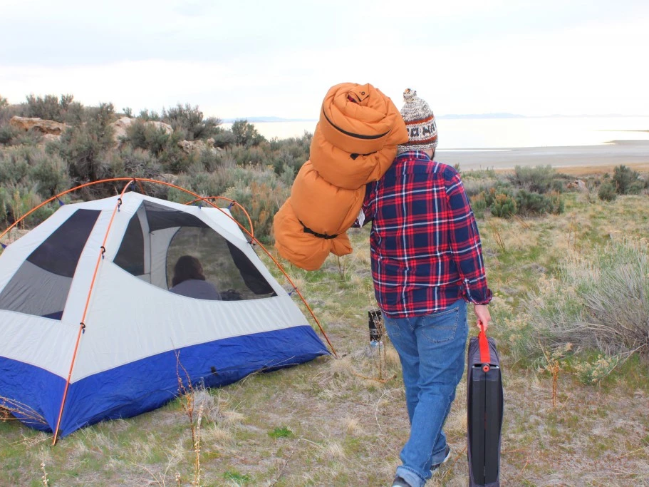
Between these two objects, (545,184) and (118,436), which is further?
(545,184)

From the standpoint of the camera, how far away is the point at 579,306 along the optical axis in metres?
4.95

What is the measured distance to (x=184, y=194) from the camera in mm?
10961

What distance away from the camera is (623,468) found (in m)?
3.16

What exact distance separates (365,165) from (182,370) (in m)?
2.56

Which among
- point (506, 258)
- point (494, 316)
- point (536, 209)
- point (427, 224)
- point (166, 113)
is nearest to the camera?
point (427, 224)

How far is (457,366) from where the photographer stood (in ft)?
8.78

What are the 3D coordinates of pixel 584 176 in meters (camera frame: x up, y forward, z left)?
(2.66, 23.09, -10.33)

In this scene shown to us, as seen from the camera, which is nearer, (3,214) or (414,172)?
(414,172)

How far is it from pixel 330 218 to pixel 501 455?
1909 millimetres

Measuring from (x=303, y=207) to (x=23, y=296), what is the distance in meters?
2.92

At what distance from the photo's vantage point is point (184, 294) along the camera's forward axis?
177 inches

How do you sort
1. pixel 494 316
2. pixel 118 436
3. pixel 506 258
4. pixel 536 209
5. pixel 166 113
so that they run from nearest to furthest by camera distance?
1. pixel 118 436
2. pixel 494 316
3. pixel 506 258
4. pixel 536 209
5. pixel 166 113

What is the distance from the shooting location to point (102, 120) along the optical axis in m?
17.8

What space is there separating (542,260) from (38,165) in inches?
367

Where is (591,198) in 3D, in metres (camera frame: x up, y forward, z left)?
(1.20, 15.48, -7.12)

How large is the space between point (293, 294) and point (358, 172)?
4.81m

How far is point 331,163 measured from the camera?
2.40 m

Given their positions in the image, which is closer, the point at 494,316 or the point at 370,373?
the point at 370,373

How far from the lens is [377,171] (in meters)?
2.49

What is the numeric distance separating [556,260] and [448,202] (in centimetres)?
645

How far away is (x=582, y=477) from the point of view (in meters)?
3.12

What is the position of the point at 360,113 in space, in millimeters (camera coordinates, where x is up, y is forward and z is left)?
(517, 2324, -144)
